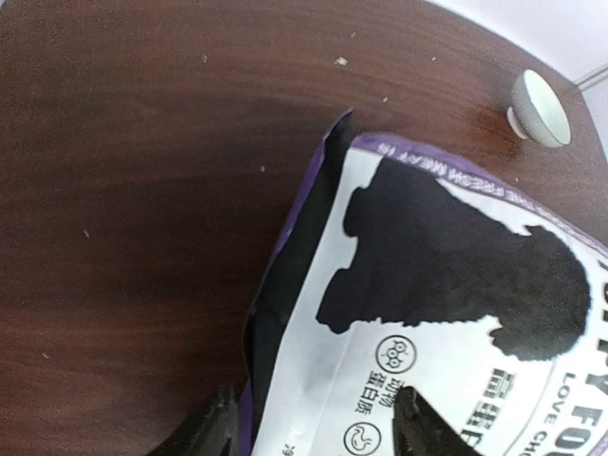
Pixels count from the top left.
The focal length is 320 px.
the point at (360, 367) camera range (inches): 4.5
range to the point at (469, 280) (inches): 4.7
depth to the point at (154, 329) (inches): 7.0
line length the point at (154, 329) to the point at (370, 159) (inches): 6.3
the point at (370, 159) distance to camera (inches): 5.5
